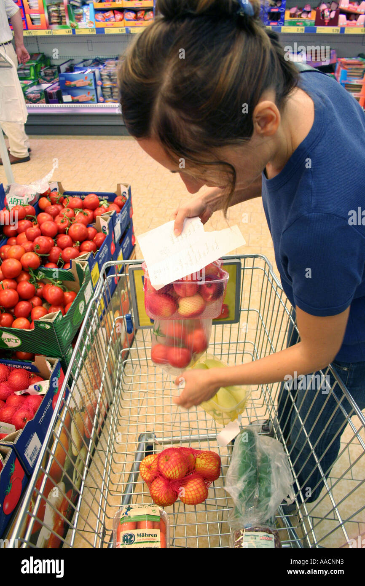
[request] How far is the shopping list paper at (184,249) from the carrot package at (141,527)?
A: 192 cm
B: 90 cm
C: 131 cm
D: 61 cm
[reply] D
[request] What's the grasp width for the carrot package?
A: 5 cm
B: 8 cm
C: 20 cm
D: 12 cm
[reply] D
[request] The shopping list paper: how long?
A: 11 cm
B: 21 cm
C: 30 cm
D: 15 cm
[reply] B
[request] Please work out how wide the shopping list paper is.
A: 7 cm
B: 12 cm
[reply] B
